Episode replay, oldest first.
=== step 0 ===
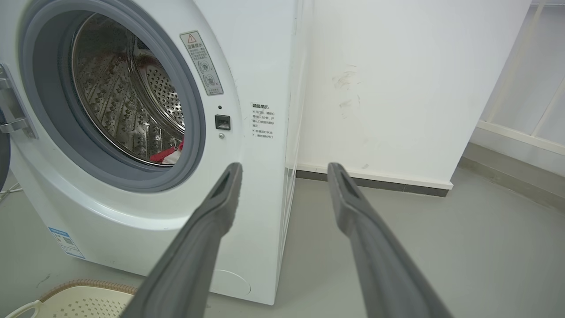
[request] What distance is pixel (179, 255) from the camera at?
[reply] 6.4cm
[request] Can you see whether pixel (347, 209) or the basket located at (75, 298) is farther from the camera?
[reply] the basket located at (75, 298)
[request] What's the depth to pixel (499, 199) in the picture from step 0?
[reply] 95.7cm
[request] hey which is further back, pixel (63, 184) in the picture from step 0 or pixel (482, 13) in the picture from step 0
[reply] pixel (482, 13) in the picture from step 0
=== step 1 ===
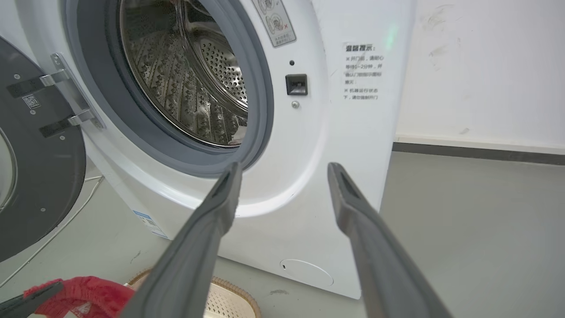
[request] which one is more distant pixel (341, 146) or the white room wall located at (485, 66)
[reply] the white room wall located at (485, 66)
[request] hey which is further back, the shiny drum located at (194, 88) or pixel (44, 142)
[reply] the shiny drum located at (194, 88)
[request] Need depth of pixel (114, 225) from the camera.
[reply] 76.6cm
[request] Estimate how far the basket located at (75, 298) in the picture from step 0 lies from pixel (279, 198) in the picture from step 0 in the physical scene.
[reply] 48.7cm
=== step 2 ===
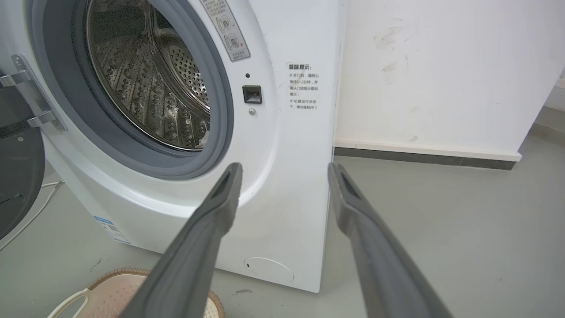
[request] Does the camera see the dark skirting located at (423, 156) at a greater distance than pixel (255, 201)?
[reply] yep
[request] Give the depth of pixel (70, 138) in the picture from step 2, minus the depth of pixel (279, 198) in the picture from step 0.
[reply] 6.8cm
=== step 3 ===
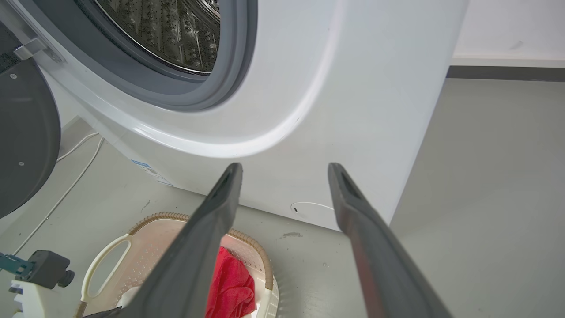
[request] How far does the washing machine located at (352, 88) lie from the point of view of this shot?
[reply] 17.3cm
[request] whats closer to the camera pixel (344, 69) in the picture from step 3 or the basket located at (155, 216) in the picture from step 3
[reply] pixel (344, 69) in the picture from step 3
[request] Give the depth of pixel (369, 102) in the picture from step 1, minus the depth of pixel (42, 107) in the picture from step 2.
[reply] -18.5cm
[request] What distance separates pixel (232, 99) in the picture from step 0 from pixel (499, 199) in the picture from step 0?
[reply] 129.5cm
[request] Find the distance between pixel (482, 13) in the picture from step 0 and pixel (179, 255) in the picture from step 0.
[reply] 98.4cm
